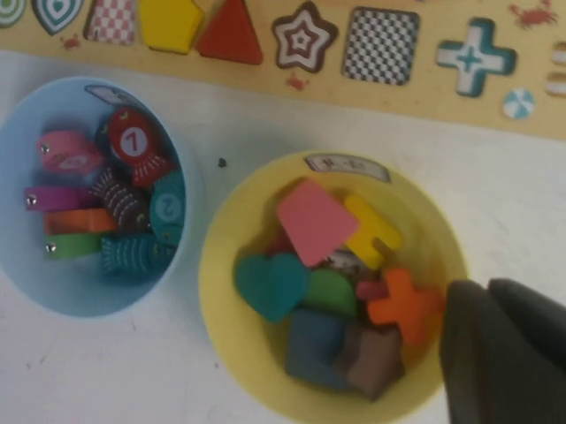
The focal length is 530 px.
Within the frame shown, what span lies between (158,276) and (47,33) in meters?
0.169

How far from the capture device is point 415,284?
25.8 cm

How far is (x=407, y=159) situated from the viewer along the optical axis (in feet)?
0.889

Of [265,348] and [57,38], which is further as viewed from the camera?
[57,38]

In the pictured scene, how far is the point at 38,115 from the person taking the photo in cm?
28.5

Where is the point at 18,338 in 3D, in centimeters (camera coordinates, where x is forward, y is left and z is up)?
(34.4, 16.4, -7.7)

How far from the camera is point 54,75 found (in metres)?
0.330

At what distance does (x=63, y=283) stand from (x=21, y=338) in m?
0.077

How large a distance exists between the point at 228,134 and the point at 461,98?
123 millimetres

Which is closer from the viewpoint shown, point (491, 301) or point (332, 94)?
point (491, 301)

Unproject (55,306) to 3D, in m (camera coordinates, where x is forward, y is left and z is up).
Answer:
(0.278, 0.114, -0.046)

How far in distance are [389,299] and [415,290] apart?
0.51 inches

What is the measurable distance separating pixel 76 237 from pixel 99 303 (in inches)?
1.49

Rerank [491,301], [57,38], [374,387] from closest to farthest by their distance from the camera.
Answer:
[491,301] < [374,387] < [57,38]

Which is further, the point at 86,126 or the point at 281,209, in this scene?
the point at 86,126

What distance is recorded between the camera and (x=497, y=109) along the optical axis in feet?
0.843

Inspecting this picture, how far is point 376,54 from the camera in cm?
27.4

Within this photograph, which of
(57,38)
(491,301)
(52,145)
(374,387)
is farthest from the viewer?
(57,38)

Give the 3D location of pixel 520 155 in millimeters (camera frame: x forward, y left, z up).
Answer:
(256, -116, 30)

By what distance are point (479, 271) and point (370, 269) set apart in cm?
5.2

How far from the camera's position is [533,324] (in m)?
0.094

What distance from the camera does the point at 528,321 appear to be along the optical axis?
95 mm

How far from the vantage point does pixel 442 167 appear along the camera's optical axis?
0.266m
